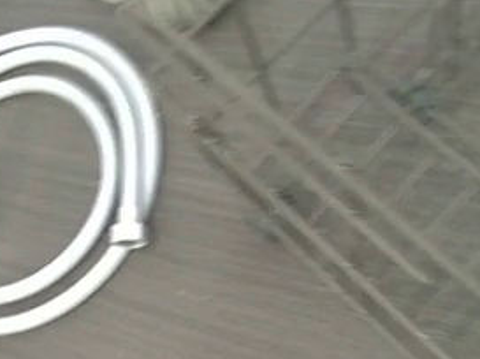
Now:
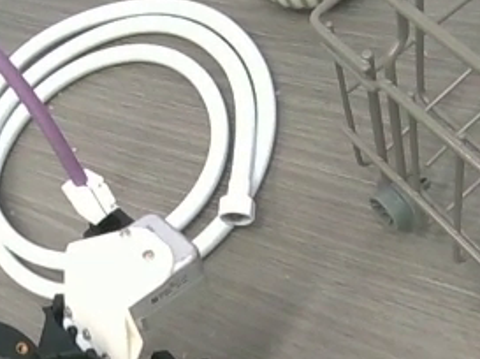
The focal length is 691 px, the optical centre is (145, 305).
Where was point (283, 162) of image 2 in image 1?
[171, 182]
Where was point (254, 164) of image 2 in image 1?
[142, 189]
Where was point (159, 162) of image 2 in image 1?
[57, 191]
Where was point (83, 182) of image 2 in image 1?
moved
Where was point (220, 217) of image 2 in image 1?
[115, 243]
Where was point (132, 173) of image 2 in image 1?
[34, 203]
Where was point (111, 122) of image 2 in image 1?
[12, 154]
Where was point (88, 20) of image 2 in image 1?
out of view
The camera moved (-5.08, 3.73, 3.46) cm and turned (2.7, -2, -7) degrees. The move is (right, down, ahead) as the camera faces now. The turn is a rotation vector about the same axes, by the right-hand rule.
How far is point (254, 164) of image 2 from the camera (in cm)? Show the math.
Match in image 1: (142, 189)
Lens distortion: small
Corrected for the turn = (142, 189) rotated by (-2.7, 2, 7) degrees = (178, 224)
Parallax in x = 178 - 254 = -76 px
Pixels from centre = 178 - 145 = 33 px
Depth = (focal length * move right - pixels from centre * move ahead) / parallax = (691 * (-5.08) - 33 * 3.46) / (-76) = (-3510.28 - 114.18) / (-76) = -3624.46 / (-76) = 47.7 cm
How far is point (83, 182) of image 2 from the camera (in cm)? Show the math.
Match in image 1: it moved, so can't triangulate
Depth: about 30.9 cm
